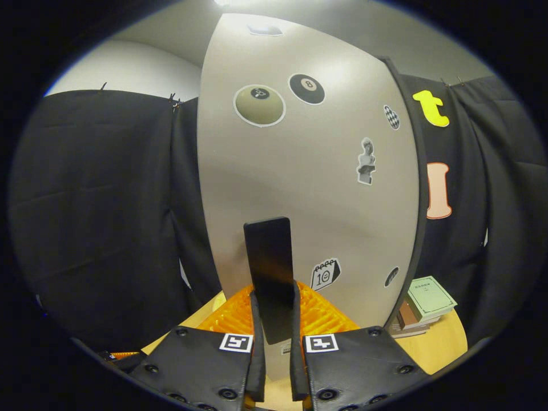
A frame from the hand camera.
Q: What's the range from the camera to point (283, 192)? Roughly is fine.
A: 0.13 m or so.
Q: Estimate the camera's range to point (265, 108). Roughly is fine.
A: 0.12 m.
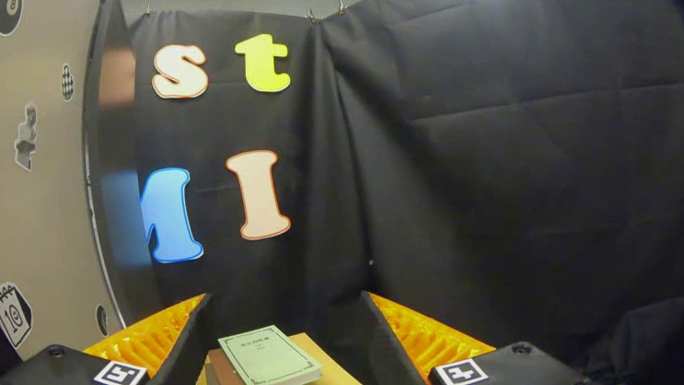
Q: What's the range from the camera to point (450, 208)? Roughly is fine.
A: 0.80 m or so.
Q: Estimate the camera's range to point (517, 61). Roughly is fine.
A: 0.61 m.
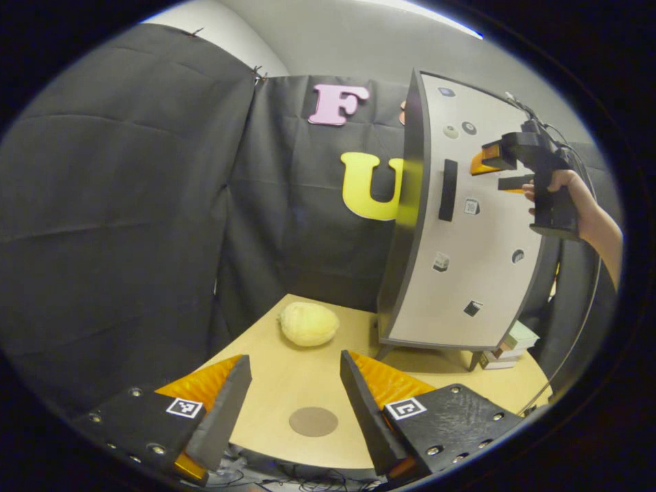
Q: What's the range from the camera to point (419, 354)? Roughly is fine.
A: 0.63 m or so.
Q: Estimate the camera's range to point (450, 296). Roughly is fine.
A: 0.46 m.
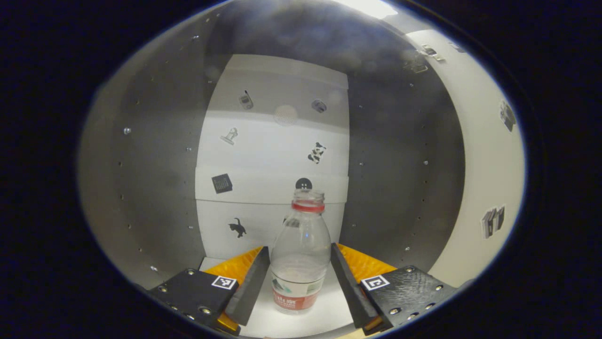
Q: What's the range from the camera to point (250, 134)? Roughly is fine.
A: 0.31 m or so.
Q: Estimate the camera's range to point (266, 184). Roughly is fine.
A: 0.32 m.
